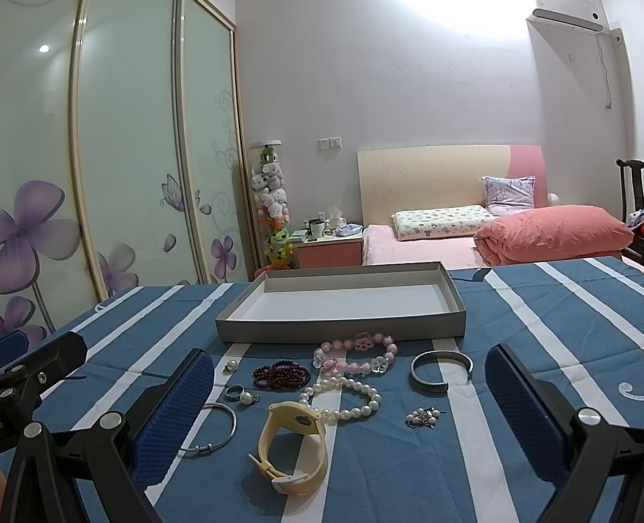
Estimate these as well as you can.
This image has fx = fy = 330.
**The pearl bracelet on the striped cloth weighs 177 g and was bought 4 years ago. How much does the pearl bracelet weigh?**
The pearl bracelet weighs 177 g.

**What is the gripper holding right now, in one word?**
Nothing

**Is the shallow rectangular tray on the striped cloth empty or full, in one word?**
Empty

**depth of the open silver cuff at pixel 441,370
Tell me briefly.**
Somewhere near 0.32 metres.

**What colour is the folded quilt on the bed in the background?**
The folded quilt is coral pink.

